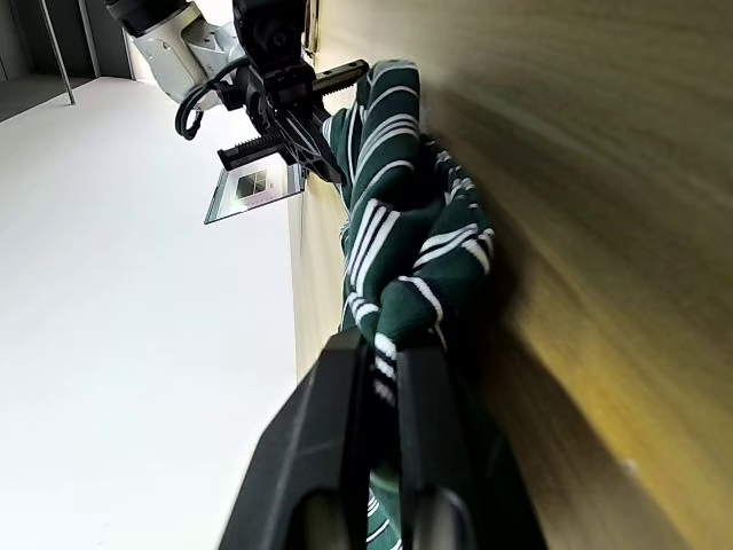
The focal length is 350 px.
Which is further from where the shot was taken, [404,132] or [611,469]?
[404,132]

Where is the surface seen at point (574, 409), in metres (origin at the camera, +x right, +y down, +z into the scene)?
(0.052, 0.029, 0.090)

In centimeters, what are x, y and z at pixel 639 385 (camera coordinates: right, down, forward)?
(5.8, 1.9, 7.5)

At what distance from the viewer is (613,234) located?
8.2cm

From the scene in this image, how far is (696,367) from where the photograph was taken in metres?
0.065

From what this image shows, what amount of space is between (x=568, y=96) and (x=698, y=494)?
0.098 m

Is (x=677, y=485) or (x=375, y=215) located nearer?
(x=677, y=485)

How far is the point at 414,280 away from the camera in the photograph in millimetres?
84

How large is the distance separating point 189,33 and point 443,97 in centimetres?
35.4

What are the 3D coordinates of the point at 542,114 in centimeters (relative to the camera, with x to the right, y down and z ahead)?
(5.1, -5.5, 10.4)

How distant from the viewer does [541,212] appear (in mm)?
101

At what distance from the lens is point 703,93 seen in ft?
0.214

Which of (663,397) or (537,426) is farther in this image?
(537,426)

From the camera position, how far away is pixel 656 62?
7.3 centimetres

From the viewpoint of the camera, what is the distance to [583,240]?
0.089m

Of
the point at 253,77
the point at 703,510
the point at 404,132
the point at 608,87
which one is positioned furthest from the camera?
the point at 253,77

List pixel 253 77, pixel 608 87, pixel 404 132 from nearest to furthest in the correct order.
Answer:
pixel 608 87 < pixel 404 132 < pixel 253 77

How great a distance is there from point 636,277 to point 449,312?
41mm

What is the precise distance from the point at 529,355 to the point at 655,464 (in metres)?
0.038

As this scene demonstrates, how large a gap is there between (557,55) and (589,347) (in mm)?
83

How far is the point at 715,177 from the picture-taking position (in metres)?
0.063

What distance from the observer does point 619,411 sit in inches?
3.11

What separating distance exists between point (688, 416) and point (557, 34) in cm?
10.5
